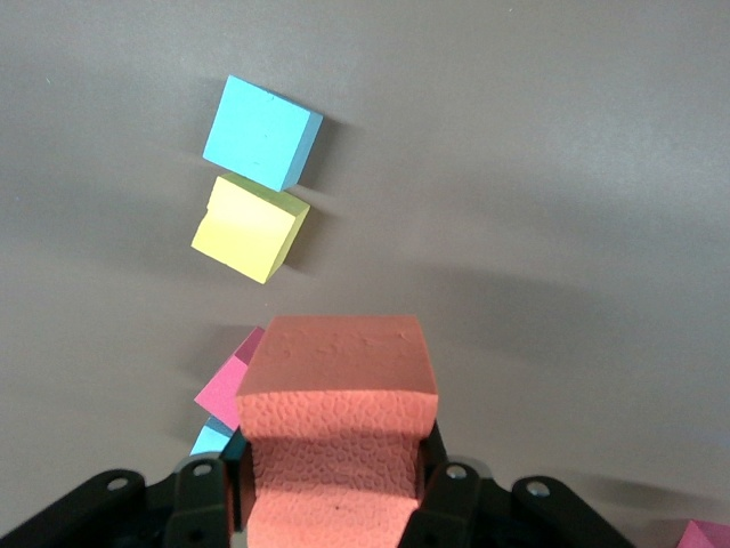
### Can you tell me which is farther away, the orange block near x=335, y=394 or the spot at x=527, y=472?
The spot at x=527, y=472.

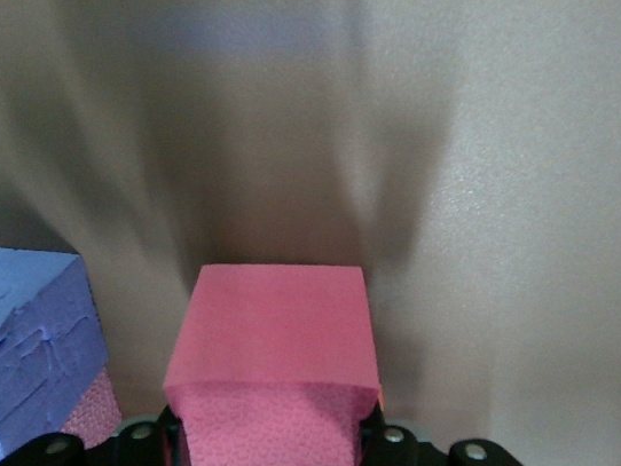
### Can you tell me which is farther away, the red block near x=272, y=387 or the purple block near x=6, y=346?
The purple block.

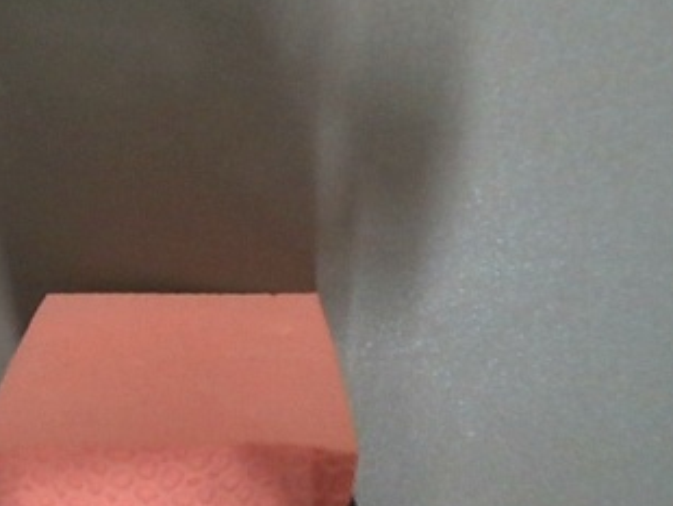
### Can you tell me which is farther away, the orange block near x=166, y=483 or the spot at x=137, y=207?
The spot at x=137, y=207.

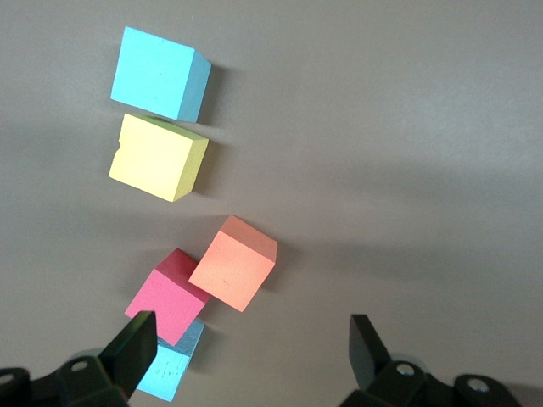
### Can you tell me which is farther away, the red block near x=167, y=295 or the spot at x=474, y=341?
The spot at x=474, y=341.

